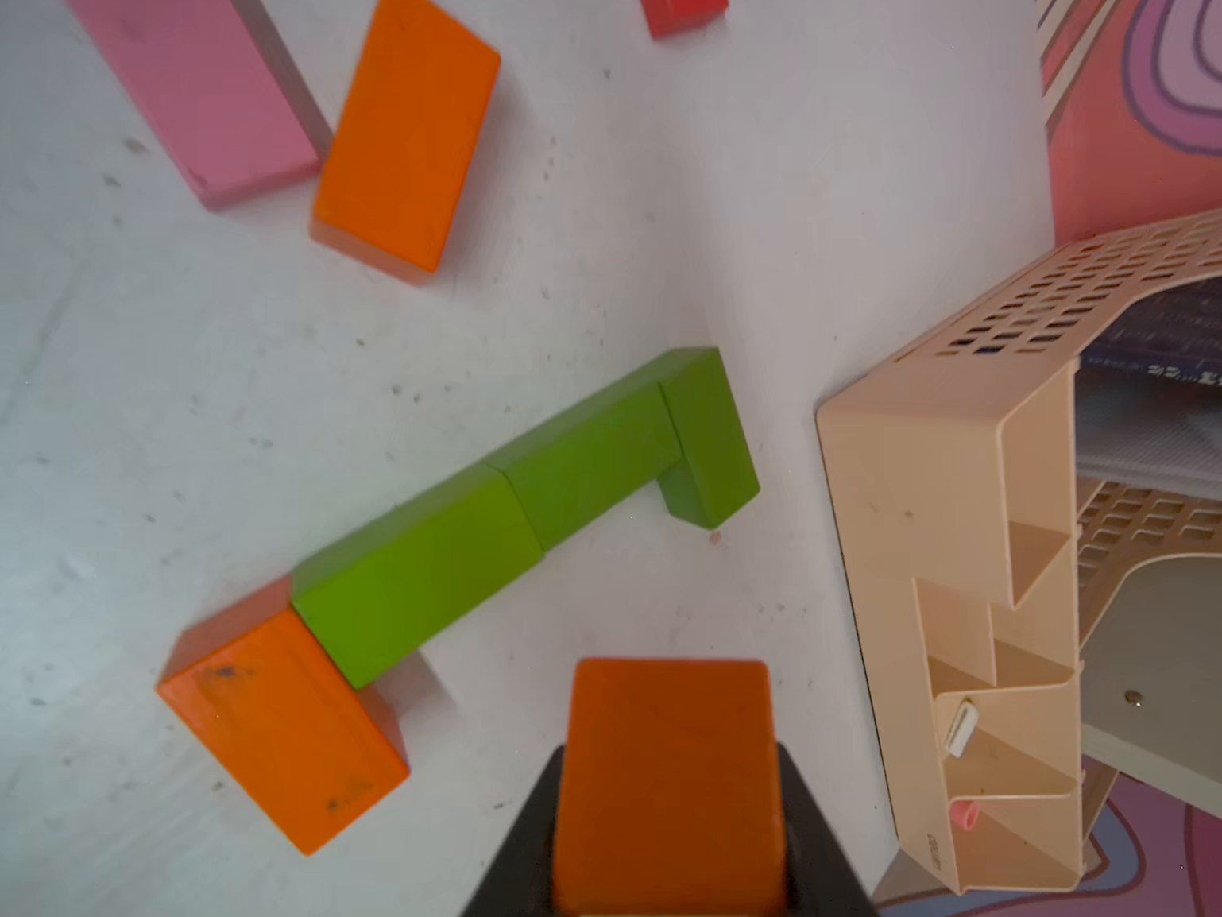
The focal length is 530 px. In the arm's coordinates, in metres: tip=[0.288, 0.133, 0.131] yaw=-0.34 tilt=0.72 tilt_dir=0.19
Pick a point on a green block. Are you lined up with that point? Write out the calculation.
Green block: pixel (422, 563)
Where the gripper would land if lowered vertically: (481, 584)
Offset right in the image ≈ -0.024 m
Offset up in the image ≈ 0.018 m
Image right, in the arm's axes = (cos(yaw), sin(yaw)) = (cos(-0.34), sin(-0.34)) = (0.943, -0.333)
Image up, in the arm's axes = (-sin(yaw), cos(yaw)) = (0.333, 0.943)
Move = offset right × image right + offset up × image up = -0.024 × (0.943, -0.333) + 0.018 × (0.333, 0.943) = (-0.017, 0.025) m
New position = tip + move = (0.288, 0.133) + (-0.017, 0.025) = (0.271, 0.158) m
Length of the move = √((-0.017)² + 0.025²) = 0.030 m
Lined up (within 0.02 m)? 0.030 ≥ 0.02, so no
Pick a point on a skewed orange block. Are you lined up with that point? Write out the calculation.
Skewed orange block: pixel (422, 87)
Where the gripper would land if lowered vertically: (481, 584)
Offset right in the image ≈ -0.019 m
Offset up in the image ≈ 0.134 m
Image right, in the arm's axes = (cos(yaw), sin(yaw)) = (cos(-0.34), sin(-0.34)) = (0.943, -0.333)
Image up, in the arm's axes = (-sin(yaw), cos(yaw)) = (0.333, 0.943)
Move = offset right × image right + offset up × image up = -0.019 × (0.943, -0.333) + 0.134 × (0.333, 0.943) = (0.027, 0.133) m
New position = tip + move = (0.288, 0.133) + (0.027, 0.133) = (0.315, 0.266) m
Length of the move = √(0.027² + 0.133²) = 0.136 m
Lined up (within 0.02 m)? 0.136 ≥ 0.02, so no
